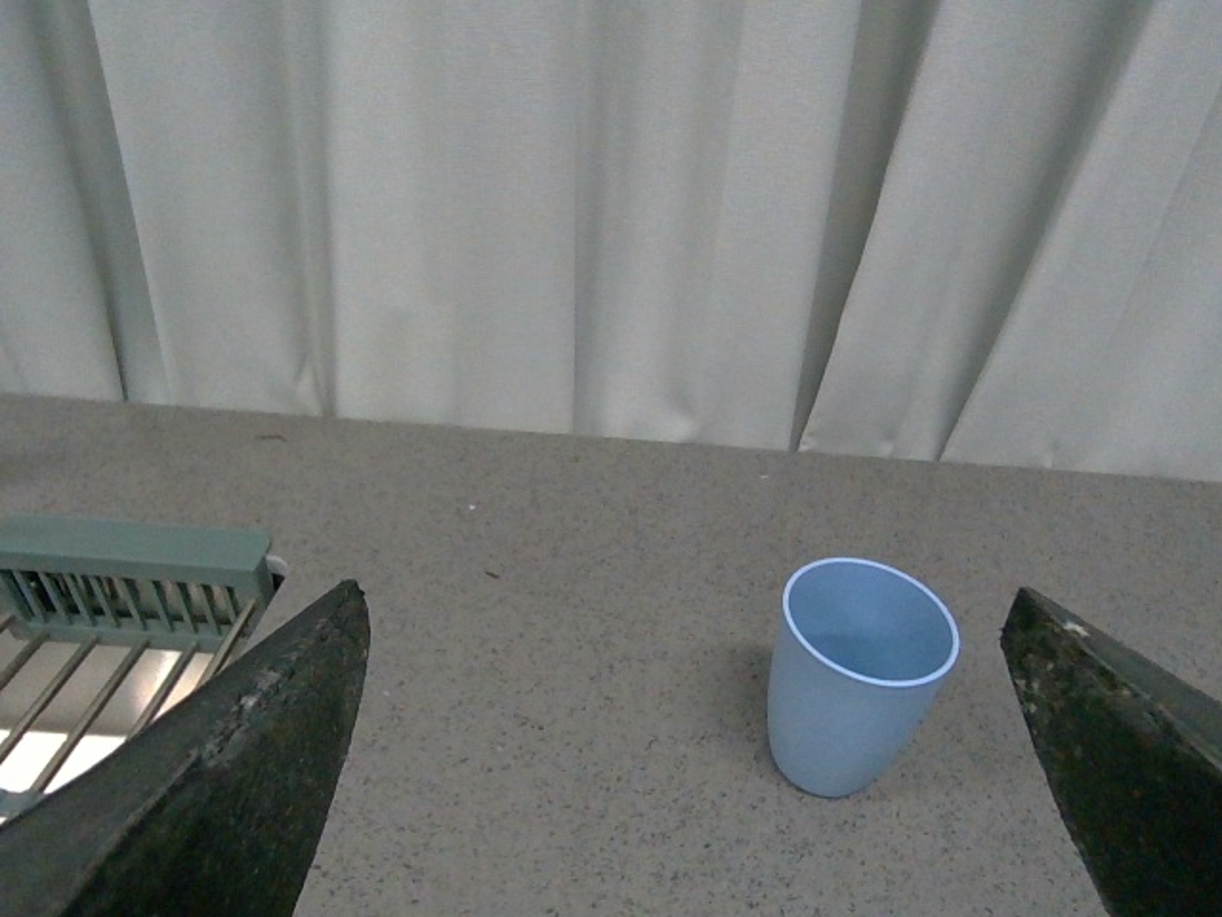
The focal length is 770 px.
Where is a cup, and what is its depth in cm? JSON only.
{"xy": [867, 640], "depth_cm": 39.3}
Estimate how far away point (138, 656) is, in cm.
47.8
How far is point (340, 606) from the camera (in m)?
0.091
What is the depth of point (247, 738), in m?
0.071
